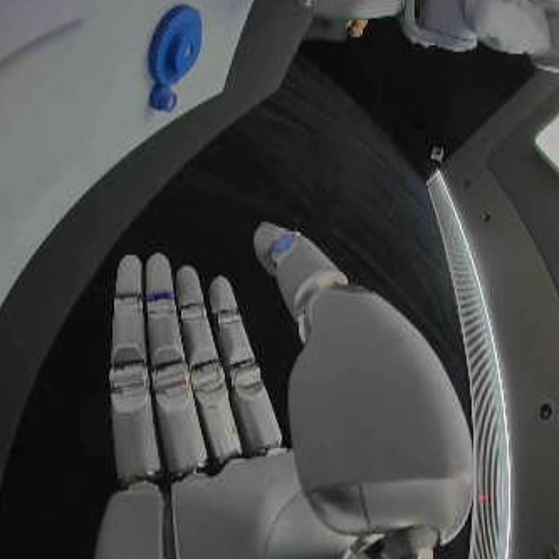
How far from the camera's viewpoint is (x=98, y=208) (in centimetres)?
17.3

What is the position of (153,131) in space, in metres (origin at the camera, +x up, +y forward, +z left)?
(0.127, 0.200, 0.130)

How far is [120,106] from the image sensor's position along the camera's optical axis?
13.6cm

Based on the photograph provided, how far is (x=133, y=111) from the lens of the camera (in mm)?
155

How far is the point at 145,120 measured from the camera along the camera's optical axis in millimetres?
177

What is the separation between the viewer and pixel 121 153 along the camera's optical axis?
0.167 metres

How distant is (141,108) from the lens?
0.535ft

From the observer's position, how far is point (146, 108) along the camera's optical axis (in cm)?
17.0

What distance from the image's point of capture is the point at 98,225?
0.183 m

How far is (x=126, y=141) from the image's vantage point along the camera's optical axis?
166 mm
